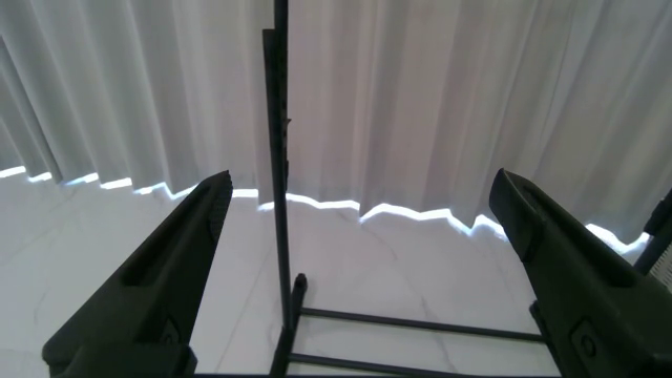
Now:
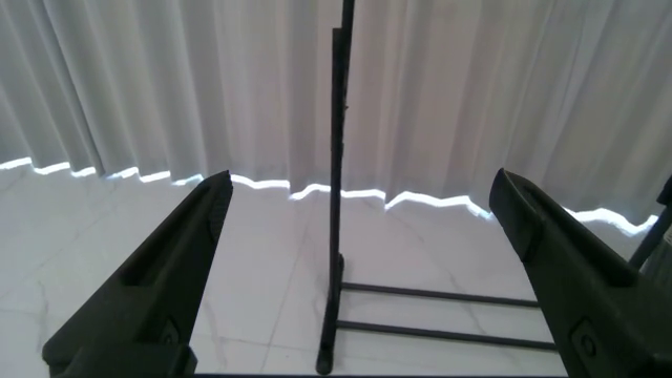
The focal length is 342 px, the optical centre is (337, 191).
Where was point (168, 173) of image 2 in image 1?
[130, 181]
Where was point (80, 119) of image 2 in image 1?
[32, 121]
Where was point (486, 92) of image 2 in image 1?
[467, 99]
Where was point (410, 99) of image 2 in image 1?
[384, 105]
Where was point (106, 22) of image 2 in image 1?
[54, 17]
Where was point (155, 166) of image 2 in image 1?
[117, 172]
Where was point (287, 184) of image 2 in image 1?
[255, 194]
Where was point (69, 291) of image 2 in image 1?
out of view
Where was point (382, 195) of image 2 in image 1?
[357, 207]
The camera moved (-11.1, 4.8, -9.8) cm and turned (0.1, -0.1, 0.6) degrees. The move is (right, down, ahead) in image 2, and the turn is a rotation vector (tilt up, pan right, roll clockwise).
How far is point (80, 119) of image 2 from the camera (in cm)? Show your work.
In image 1: (32, 121)
Lens distortion: small
Corrected for the turn = (32, 121) rotated by (-0.1, 0.1, -0.6) degrees = (32, 125)
Disparity in x = 32 - 80 = -48 px
Pixels from centre = 32 - 337 = -305 px
Depth = (focal length × move right - pixels from centre × move ahead) / disparity = (342 × (-11.1) - (-305) × (-9.8)) / (-48) = (-3796.2 - 2989) / (-48) = -6785.2 / (-48) = 141.4 cm
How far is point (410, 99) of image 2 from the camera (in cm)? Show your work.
In image 1: (384, 105)
Lens distortion: small
Corrected for the turn = (384, 105) rotated by (-0.1, 0.1, -0.6) degrees = (384, 105)
Disparity in x = 384 - 410 = -26 px
Pixels from centre = 384 - 337 = 47 px
Depth = (focal length × move right - pixels from centre × move ahead) / disparity = (342 × (-11.1) - 47 × (-9.8)) / (-26) = (-3796.2 - (-460.6)) / (-26) = -3335.6 / (-26) = 128.3 cm
